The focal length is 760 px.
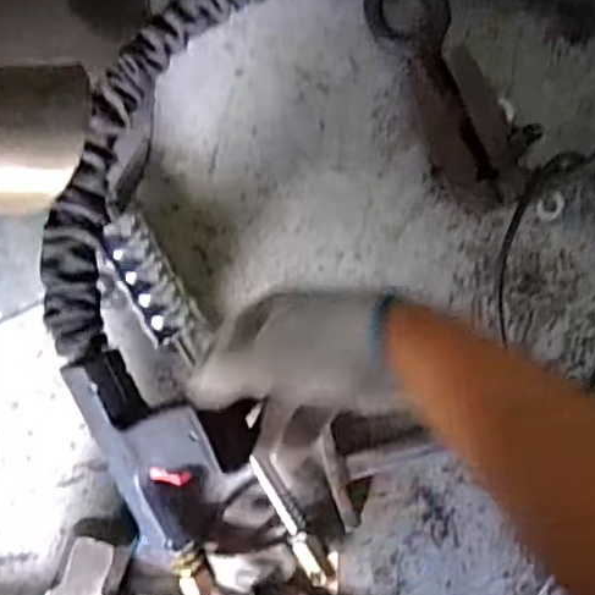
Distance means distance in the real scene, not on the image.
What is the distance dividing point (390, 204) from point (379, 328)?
220mm

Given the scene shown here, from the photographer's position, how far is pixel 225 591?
604 mm

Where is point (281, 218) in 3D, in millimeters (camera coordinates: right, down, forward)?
(-12, -63, 619)

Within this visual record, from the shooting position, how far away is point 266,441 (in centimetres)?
51.2

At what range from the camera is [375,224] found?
615 millimetres

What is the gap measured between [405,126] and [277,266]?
15.0cm

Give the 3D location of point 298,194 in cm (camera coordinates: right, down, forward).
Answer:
(0.2, -8.1, 61.7)

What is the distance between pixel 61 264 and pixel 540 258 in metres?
0.365

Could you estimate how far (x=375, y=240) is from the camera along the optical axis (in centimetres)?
61.5

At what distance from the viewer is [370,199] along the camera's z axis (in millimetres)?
616

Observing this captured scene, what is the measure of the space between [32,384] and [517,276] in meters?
0.403

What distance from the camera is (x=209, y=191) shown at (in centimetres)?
62.4

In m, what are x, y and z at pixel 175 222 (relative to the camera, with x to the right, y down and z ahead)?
(-0.096, -0.058, 0.626)

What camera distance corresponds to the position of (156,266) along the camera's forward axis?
592 mm

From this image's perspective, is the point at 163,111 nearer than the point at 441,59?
No

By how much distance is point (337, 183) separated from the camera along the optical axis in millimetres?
616

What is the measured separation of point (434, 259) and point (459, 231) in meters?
0.031

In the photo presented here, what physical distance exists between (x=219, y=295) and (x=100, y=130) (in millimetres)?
150

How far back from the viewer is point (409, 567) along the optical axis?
61.8 cm
